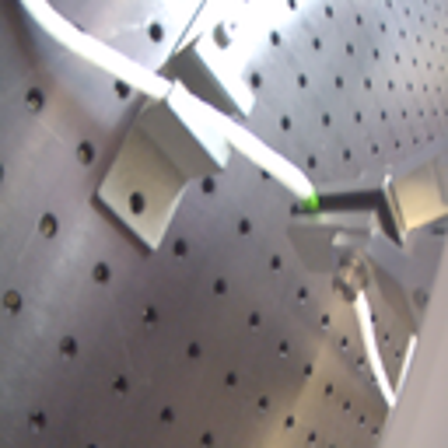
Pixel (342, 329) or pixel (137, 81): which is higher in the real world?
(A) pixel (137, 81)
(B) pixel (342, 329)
(A) pixel (137, 81)

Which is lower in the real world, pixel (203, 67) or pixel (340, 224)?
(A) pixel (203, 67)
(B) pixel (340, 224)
(A) pixel (203, 67)

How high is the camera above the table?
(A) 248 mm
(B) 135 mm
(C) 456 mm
(B) 135 mm

